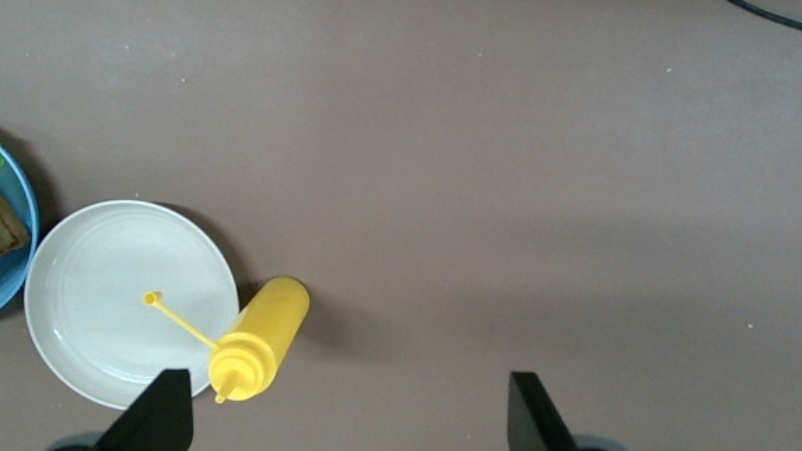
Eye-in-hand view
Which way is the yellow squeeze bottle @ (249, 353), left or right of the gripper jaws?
Easy: left.
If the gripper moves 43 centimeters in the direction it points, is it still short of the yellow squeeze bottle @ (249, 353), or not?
No
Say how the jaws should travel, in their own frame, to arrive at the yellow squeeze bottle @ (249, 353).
It's 8.3 centimeters left, 7.7 centimeters down and 19.7 centimeters forward.
